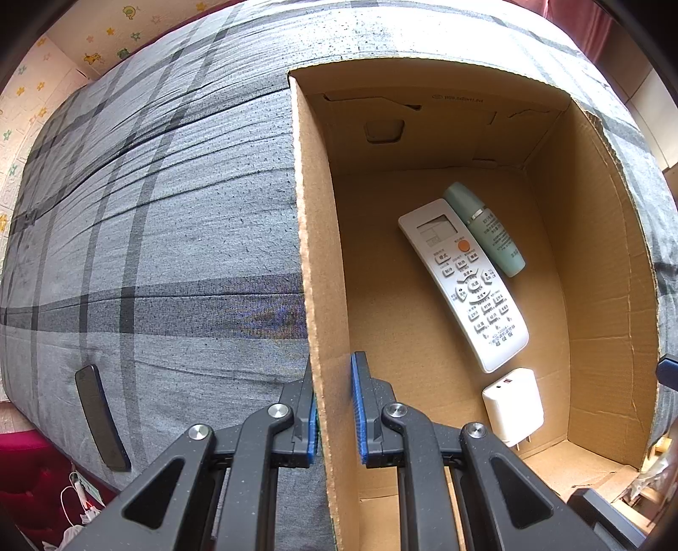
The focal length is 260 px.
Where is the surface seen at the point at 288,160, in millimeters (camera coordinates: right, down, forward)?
(-46, -133, 236)

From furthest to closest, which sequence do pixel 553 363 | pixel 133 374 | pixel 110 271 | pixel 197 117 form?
pixel 197 117
pixel 110 271
pixel 133 374
pixel 553 363

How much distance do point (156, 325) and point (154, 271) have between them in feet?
0.199

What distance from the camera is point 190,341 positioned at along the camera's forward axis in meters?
0.217

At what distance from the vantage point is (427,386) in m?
0.181

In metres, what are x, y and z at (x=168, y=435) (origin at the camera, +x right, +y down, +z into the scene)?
(-0.175, 0.151, 0.202)

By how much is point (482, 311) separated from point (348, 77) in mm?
178

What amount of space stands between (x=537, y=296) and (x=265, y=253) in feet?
0.809

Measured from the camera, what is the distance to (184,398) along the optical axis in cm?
20.7

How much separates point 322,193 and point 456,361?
15.5 centimetres

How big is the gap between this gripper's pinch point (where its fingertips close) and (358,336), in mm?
64

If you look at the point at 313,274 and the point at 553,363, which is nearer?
the point at 313,274

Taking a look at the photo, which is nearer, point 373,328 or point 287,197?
point 373,328

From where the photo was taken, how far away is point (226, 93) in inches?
10.91

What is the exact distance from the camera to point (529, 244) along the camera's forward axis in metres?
0.188

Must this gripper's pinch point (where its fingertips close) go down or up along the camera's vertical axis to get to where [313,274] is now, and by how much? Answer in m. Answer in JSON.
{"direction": "up", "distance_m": 0.041}

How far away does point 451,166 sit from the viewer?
20.7cm

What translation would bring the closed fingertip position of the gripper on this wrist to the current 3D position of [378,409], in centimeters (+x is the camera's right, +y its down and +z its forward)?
(1.5, 0.6, -4.8)

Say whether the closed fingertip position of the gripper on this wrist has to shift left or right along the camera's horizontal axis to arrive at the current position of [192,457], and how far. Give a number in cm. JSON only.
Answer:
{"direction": "left", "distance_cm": 4.0}

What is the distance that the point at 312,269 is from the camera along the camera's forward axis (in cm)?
9.2

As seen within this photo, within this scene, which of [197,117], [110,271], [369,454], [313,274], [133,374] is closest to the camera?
[369,454]

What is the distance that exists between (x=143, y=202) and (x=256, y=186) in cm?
17.3

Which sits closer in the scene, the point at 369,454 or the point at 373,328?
the point at 369,454

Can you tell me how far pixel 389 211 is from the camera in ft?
0.675

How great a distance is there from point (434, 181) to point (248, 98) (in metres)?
0.267

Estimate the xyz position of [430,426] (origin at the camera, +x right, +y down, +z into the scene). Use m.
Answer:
(0.030, 0.043, 0.071)

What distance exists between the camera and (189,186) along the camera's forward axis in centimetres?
25.0
